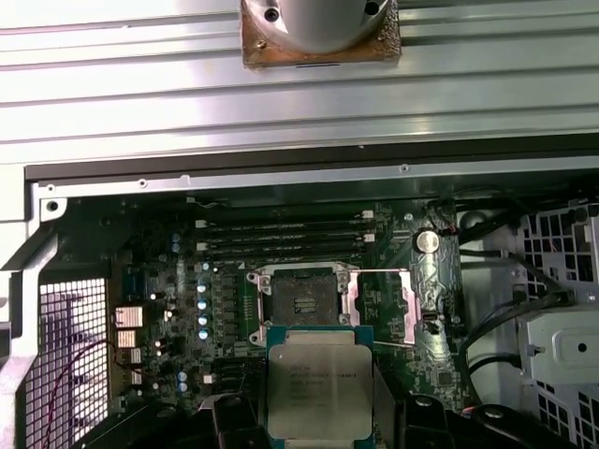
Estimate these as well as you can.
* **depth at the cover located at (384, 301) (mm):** 335
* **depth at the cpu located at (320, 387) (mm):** 154
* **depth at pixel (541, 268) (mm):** 317
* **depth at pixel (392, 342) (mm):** 332
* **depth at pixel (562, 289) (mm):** 287
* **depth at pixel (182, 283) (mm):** 339
